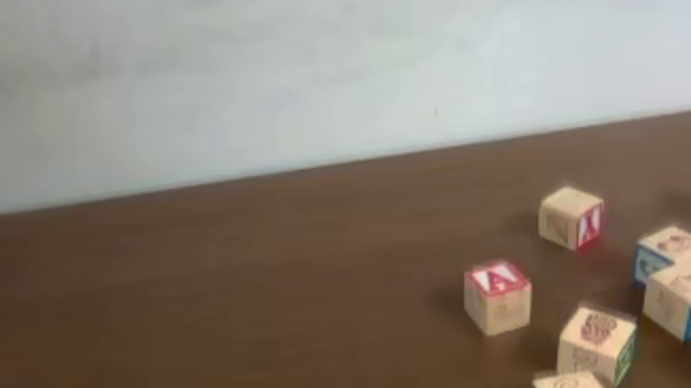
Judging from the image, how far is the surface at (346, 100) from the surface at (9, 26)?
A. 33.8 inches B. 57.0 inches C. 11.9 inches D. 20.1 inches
C.
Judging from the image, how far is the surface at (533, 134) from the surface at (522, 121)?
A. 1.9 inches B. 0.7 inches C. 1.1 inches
B.
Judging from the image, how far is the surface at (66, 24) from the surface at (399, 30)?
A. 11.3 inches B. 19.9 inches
A.
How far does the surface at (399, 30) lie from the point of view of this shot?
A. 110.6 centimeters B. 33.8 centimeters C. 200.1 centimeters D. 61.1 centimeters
D.
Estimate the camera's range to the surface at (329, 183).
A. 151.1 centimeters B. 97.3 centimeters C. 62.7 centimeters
C.
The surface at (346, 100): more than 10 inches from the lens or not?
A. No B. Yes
B.
